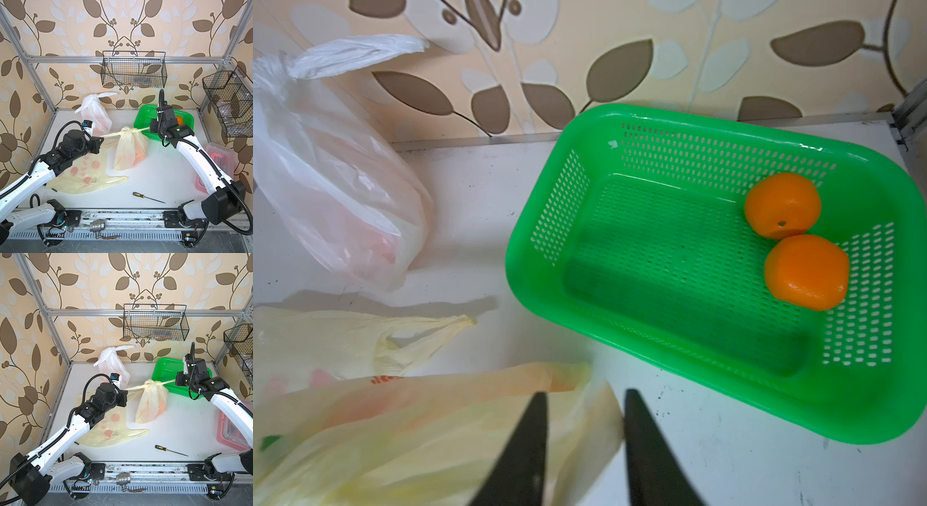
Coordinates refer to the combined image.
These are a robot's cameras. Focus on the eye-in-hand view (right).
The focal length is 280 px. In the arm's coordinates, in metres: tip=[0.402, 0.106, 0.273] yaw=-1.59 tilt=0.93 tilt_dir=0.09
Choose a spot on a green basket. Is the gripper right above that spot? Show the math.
Green basket: at (719, 131)
Where the gripper would land: (590, 408)
Error right in the image ≈ 0.135 m
Error up in the image ≈ 0.266 m
Image right, in the arm's axes = (cos(yaw), sin(yaw)) = (cos(-1.59), sin(-1.59)) = (-0.019, -1.000)
Image up, in the arm's axes = (-sin(yaw), cos(yaw)) = (1.000, -0.019)
Move = error right × image right + error up × image up = 0.135 × (-0.019, -1.000) + 0.266 × (1.000, -0.019) = (0.263, -0.140) m
Goal = tip + move = (0.402, 0.106) + (0.263, -0.140) = (0.665, -0.034) m
Length of the move = √(0.263² + (-0.140)²) = 0.298 m
Lined up (within 0.02 m)? 0.298 ≥ 0.02, so no
